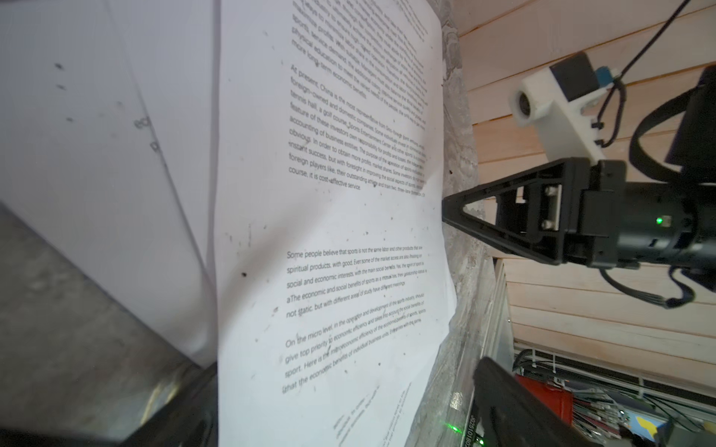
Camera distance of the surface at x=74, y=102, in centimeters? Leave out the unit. 6.7
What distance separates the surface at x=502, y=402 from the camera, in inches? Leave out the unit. 3.0
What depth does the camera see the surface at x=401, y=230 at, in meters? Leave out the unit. 0.201
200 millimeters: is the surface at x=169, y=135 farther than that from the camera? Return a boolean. false
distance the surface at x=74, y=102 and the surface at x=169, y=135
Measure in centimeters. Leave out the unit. 2.2
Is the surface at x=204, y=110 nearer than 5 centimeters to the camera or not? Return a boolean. false
